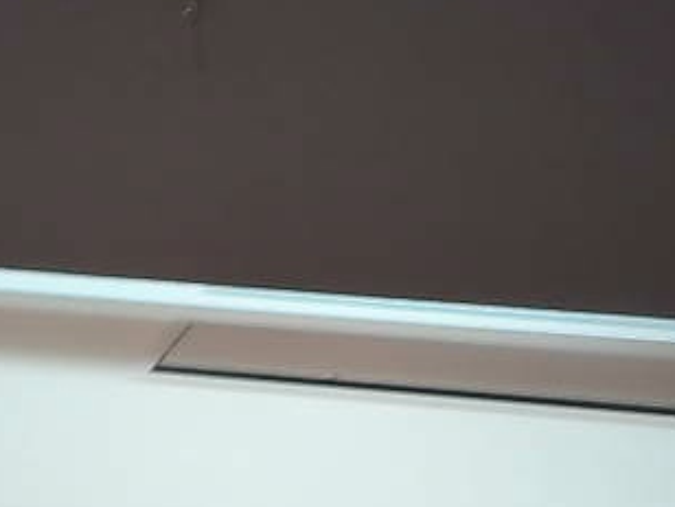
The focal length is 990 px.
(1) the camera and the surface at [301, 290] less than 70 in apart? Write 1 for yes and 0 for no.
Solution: 1
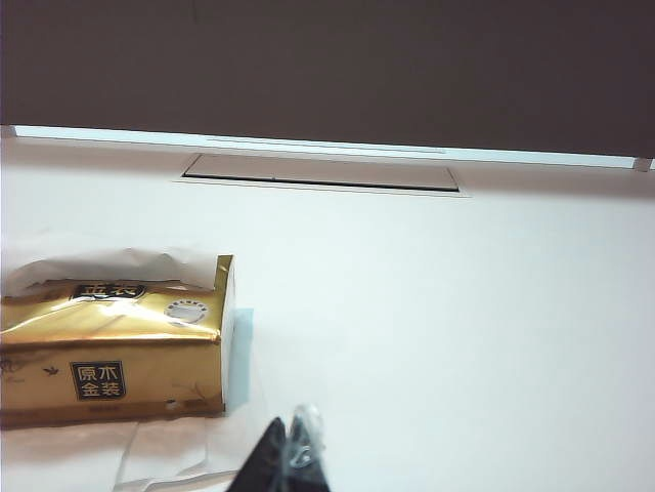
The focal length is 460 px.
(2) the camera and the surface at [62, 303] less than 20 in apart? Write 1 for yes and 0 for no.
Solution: 1
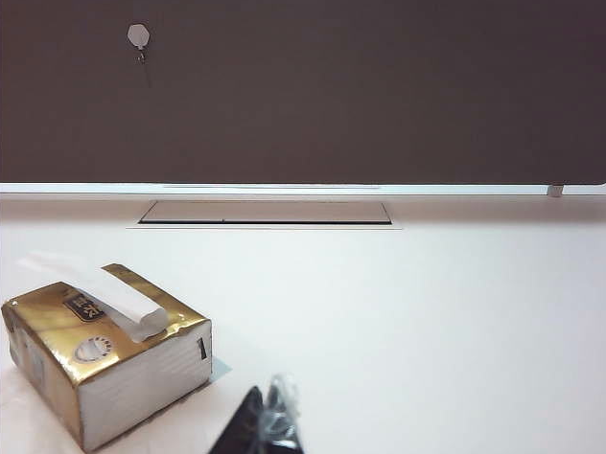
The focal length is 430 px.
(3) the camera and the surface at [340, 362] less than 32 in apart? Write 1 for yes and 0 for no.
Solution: 1
